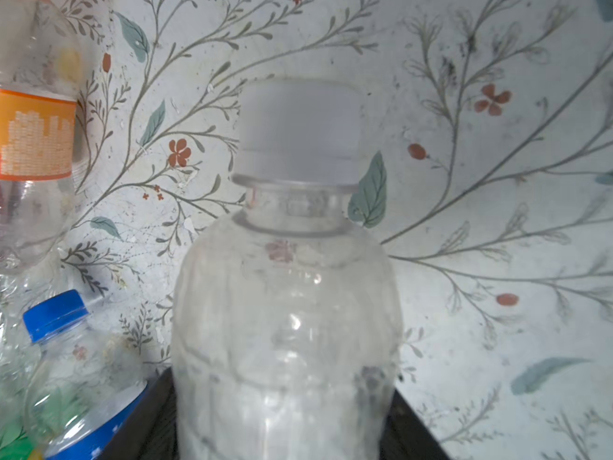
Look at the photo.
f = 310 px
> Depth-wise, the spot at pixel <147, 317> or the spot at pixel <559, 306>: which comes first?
the spot at pixel <559, 306>
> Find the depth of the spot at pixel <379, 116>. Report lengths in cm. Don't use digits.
fourteen centimetres
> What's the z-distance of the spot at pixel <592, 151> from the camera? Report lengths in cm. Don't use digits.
thirteen centimetres
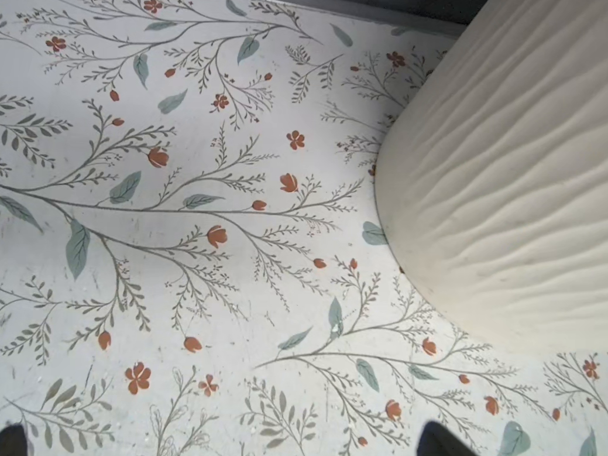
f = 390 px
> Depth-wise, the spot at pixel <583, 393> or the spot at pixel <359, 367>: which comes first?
the spot at pixel <359, 367>
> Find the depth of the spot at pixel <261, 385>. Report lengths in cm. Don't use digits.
twenty-six centimetres
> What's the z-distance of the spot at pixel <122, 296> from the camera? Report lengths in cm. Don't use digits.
twenty-five centimetres
